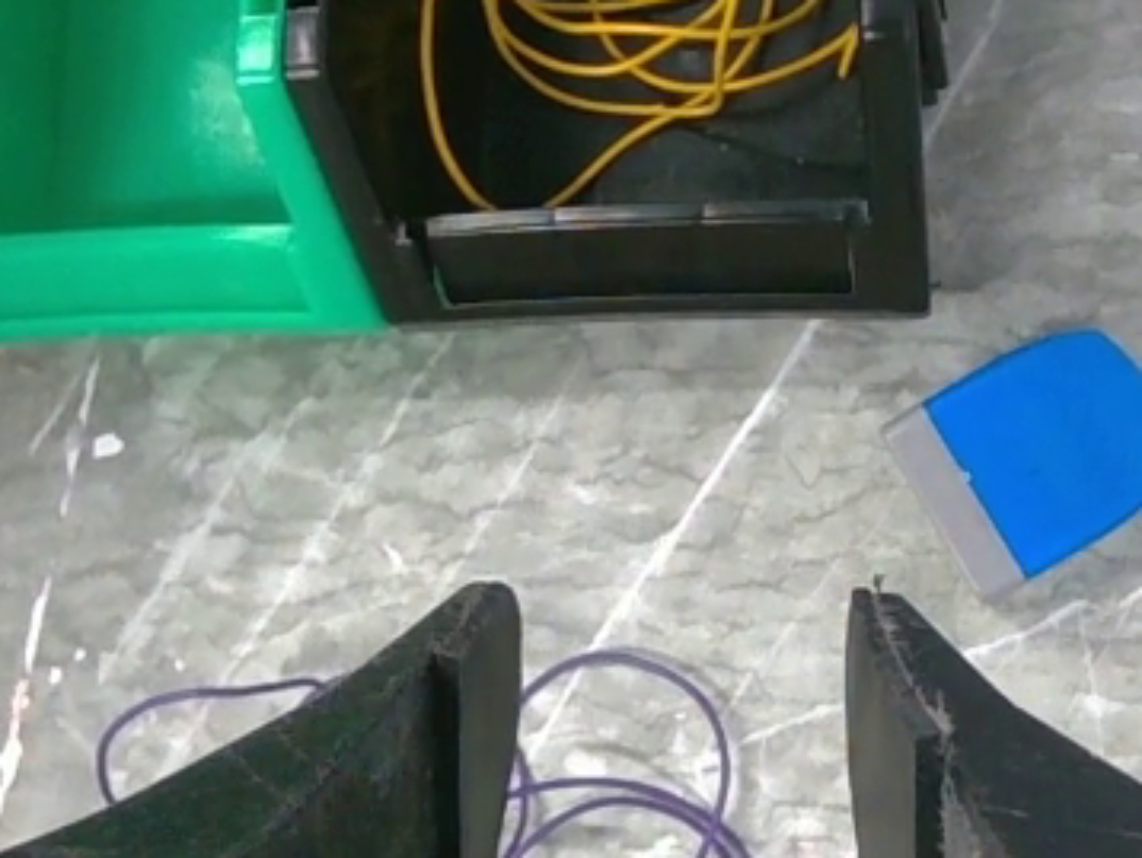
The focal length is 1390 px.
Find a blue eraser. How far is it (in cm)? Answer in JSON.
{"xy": [1031, 448], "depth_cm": 28.4}
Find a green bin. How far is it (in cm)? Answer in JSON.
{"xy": [65, 170], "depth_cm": 35.9}
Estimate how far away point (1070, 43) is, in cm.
31.2
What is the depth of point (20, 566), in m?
0.359
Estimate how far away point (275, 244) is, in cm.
30.0
